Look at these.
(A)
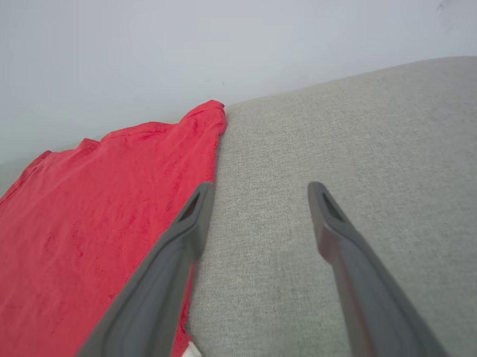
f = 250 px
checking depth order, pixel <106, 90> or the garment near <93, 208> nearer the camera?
The garment near <93, 208>
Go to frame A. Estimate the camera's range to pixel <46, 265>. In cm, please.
About 24.5 cm
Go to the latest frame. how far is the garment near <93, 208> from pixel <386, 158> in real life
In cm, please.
About 30.8 cm
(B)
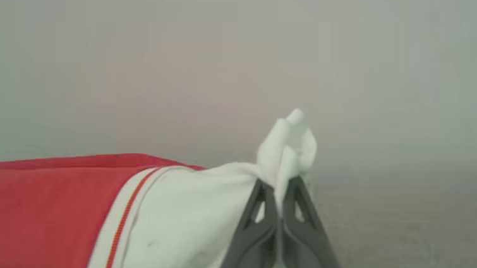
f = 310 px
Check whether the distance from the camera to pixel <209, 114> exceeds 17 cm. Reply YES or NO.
YES
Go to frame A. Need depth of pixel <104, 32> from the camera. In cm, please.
About 45.1 cm
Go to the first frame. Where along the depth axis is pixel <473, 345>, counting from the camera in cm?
About 11.5 cm
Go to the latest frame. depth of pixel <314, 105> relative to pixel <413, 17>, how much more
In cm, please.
About 7.2 cm
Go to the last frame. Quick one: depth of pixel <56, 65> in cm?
About 41.4 cm
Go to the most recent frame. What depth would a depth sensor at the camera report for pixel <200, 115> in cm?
About 40.7 cm
